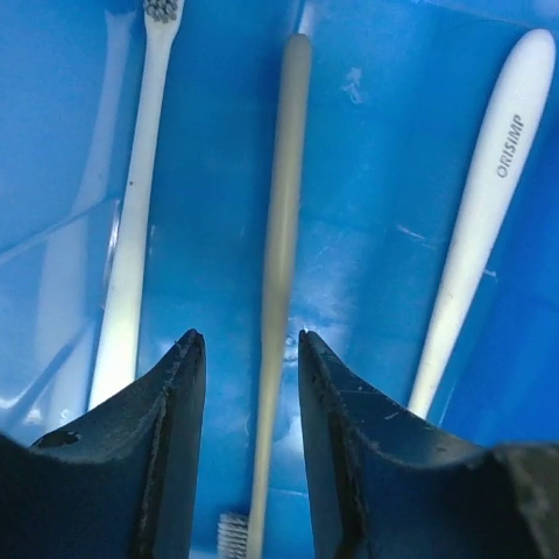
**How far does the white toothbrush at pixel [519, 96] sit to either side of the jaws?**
Right by 7.8cm.

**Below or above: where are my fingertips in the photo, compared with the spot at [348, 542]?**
Above.

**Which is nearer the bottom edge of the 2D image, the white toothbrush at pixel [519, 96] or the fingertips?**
The fingertips.

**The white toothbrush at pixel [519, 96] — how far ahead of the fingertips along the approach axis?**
Approximately 5.4cm.

